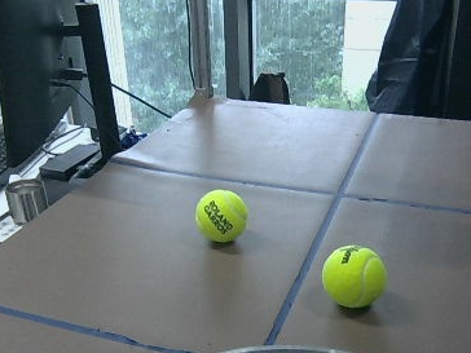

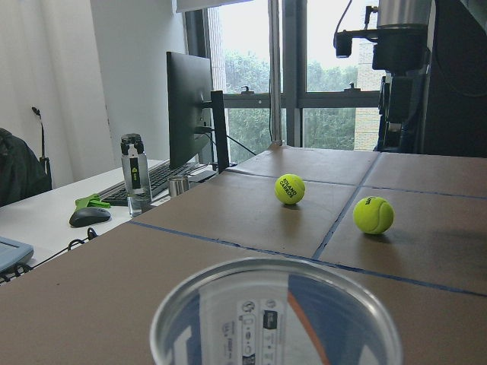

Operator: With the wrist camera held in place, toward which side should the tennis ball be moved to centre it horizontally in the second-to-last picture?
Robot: left
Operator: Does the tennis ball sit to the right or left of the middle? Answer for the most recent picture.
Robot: right
